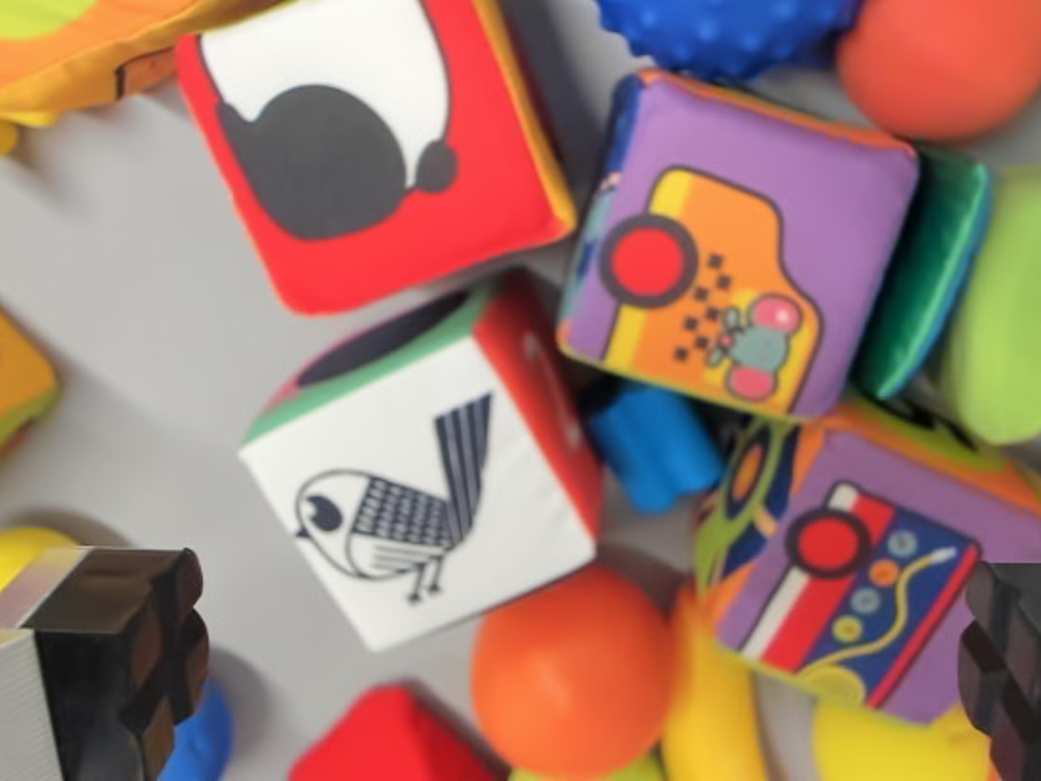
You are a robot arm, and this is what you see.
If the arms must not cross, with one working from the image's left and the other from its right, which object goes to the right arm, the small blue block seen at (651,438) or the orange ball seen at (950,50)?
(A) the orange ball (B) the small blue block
A
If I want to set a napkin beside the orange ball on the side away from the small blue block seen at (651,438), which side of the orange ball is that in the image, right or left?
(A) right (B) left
A
